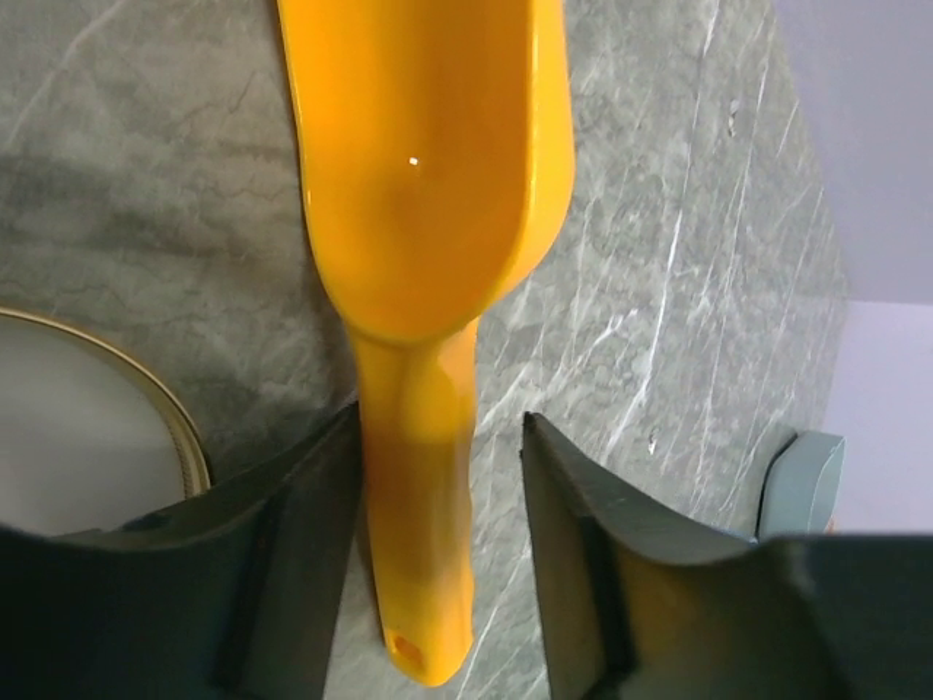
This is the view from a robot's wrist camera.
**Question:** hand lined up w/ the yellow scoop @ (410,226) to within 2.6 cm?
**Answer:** No

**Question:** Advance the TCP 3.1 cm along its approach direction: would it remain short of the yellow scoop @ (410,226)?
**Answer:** No

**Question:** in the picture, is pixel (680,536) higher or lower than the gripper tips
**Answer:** Lower

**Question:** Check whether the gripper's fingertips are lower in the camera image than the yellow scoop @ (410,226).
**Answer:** Yes

